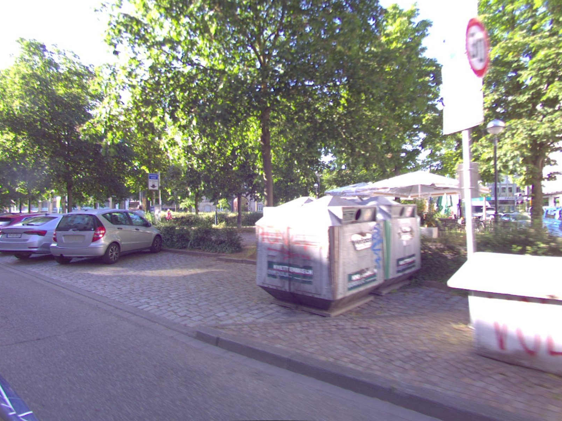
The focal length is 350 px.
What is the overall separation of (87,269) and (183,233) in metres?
3.95

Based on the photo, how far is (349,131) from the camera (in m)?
7.55

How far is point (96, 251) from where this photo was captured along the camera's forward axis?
31.2 feet

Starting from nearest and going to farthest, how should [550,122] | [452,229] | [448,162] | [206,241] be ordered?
[452,229] → [206,241] → [550,122] → [448,162]

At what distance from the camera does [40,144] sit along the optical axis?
17.6 metres

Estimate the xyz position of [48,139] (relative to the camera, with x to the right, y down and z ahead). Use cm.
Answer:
(-1348, -400, 2008)

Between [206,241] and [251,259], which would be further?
[206,241]

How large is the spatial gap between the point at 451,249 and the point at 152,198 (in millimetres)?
23324

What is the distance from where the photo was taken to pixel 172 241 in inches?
519

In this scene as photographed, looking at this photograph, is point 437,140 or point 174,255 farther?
point 437,140

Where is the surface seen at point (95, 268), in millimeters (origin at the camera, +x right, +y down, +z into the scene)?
(-5219, 1589, 9777)

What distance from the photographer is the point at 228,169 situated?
12491 mm

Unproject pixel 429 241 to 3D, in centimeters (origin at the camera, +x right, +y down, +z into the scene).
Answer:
(295, 61, 704)

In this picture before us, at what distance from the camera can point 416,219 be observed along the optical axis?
6475 mm

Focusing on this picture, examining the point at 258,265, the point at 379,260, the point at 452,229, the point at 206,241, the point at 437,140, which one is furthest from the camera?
the point at 437,140

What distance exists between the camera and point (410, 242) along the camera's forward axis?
6232mm

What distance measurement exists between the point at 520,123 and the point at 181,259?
12996mm

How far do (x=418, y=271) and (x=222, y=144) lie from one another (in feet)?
23.1

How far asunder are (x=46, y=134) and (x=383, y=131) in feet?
55.8

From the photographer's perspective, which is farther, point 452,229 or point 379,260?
point 452,229

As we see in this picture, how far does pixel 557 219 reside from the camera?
526 centimetres

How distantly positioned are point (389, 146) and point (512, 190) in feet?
235

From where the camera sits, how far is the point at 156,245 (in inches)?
494
